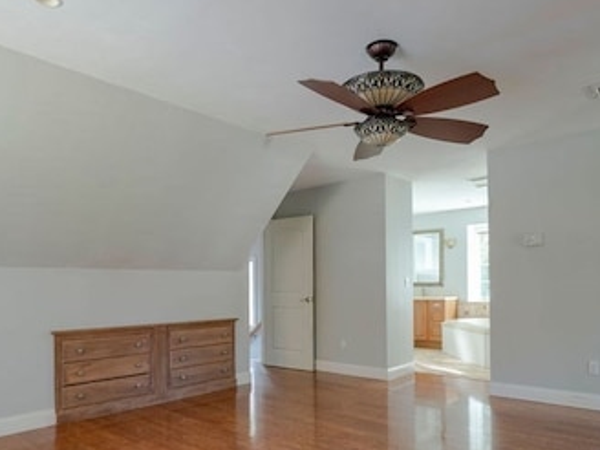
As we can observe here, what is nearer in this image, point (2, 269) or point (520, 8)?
point (520, 8)

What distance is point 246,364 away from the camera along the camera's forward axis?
531 centimetres

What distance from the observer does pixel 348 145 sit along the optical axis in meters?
4.50

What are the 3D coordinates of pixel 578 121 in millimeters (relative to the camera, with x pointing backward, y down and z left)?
(-4081, -852, -2407)

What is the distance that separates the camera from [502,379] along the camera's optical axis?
14.8 feet

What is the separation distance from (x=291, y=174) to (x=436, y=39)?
2.29 m

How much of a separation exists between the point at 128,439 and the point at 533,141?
455 centimetres

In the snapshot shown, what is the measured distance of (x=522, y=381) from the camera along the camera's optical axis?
4.42m

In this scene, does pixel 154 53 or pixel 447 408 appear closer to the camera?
pixel 154 53

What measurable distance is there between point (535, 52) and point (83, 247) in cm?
367

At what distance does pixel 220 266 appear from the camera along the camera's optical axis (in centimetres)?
525

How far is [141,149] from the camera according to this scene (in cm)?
361

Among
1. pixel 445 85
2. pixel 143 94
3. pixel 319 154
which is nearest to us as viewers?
pixel 445 85

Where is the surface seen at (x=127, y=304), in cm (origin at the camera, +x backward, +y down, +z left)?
(-439, 81, 170)

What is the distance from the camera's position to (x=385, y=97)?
99.8 inches

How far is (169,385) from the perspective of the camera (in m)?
4.50

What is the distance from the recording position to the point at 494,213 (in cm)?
485

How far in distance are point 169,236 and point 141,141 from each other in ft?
3.74

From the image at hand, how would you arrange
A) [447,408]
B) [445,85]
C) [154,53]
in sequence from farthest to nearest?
[447,408]
[154,53]
[445,85]

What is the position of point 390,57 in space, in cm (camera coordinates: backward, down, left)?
(-284, -95, -53)

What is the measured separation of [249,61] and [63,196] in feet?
5.93

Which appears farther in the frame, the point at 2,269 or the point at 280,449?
the point at 2,269

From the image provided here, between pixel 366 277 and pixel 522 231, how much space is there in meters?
1.87
